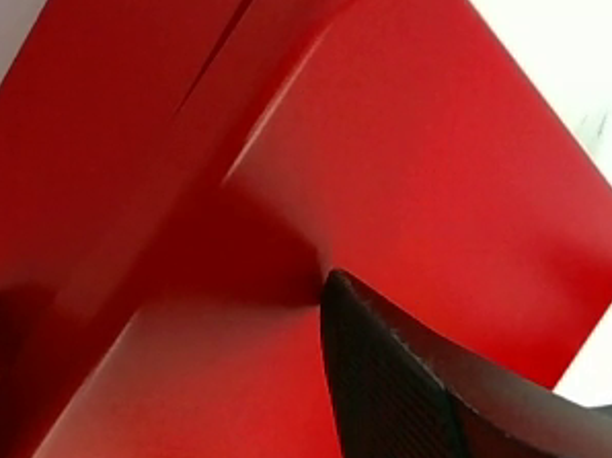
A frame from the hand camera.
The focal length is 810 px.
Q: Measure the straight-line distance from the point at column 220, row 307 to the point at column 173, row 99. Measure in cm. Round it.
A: about 3 centimetres
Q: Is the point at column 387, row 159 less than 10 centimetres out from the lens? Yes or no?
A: no
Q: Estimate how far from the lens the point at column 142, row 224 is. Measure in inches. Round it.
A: about 5 inches
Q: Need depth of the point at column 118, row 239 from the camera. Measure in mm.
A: about 123 millimetres
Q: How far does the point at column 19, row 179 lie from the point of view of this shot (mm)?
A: about 146 millimetres
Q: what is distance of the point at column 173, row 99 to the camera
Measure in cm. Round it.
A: about 13 centimetres
